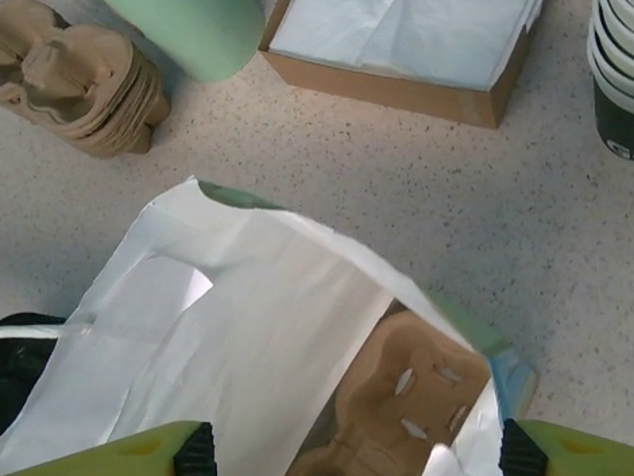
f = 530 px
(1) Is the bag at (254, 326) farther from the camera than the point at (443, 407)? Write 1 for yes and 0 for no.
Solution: 0
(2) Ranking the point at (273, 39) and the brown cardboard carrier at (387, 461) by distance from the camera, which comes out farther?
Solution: The point at (273, 39)
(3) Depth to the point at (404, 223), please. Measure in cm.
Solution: 42.3 cm
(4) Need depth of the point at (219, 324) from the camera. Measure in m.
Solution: 0.250 m
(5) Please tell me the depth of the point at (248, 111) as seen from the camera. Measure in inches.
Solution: 20.3 in
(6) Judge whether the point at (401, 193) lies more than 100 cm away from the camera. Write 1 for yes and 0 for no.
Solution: 0
